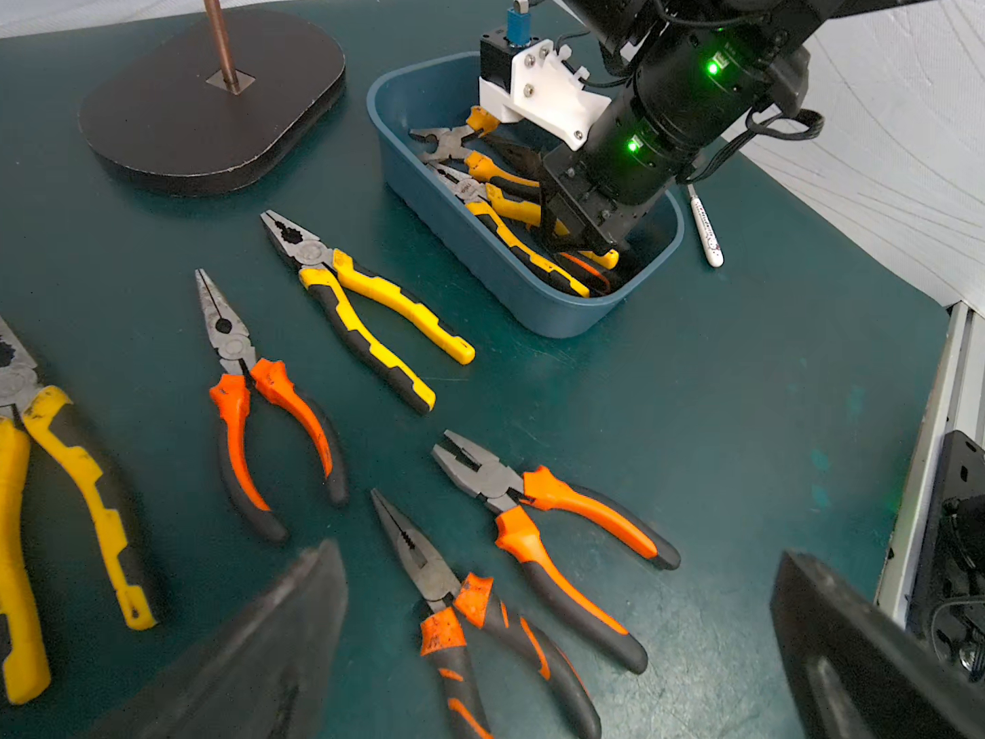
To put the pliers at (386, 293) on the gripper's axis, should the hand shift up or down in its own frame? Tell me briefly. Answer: You'd move down.
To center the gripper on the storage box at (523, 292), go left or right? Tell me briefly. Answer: Left, I think.
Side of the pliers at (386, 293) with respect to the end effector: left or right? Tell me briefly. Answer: For the pliers at (386, 293), it's left.
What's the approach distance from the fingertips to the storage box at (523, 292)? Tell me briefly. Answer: 222 mm ahead.
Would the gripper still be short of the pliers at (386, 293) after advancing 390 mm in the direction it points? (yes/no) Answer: No.
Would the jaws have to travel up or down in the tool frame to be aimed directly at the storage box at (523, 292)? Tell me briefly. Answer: It's down.
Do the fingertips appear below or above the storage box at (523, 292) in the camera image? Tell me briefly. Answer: In the camera image, the fingertips are below the storage box at (523, 292).
